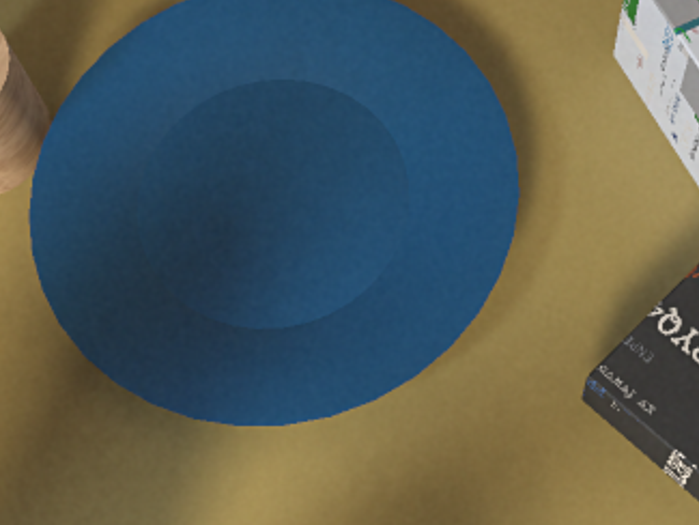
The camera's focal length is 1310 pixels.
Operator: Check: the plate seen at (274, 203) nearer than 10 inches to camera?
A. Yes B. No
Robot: B
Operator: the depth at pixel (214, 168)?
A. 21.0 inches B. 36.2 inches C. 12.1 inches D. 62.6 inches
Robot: A
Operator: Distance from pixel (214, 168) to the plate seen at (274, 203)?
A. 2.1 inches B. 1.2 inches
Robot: B
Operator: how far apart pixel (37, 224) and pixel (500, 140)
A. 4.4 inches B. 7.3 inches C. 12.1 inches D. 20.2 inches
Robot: B
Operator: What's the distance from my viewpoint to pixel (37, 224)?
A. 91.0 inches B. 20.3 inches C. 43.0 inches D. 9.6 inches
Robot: B
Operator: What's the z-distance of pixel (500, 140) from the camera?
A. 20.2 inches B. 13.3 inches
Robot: A
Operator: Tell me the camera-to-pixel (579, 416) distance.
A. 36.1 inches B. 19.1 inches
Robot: B
